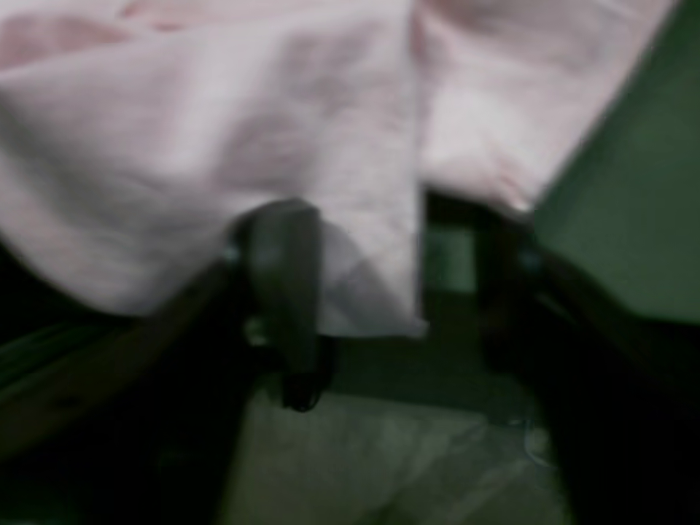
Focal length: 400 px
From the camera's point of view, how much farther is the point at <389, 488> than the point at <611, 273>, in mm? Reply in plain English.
Along the optical axis, the point at <389, 488> is offset behind the point at <611, 273> by 878 mm.
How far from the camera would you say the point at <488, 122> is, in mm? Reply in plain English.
The camera sees the point at <488, 122> at a depth of 105 mm.
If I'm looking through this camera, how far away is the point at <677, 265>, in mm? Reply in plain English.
From the lens, the point at <677, 265> is about 119 mm away.
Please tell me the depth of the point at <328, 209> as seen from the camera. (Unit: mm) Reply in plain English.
The range from the camera to the point at <328, 209> is 109 mm.
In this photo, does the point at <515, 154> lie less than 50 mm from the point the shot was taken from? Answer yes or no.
No.
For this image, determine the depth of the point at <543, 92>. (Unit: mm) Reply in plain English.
The image puts the point at <543, 92> at a depth of 111 mm.
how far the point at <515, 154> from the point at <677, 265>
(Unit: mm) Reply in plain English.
The Euclidean distance from the point at <515, 154> to the point at <677, 265> measures 71 mm.
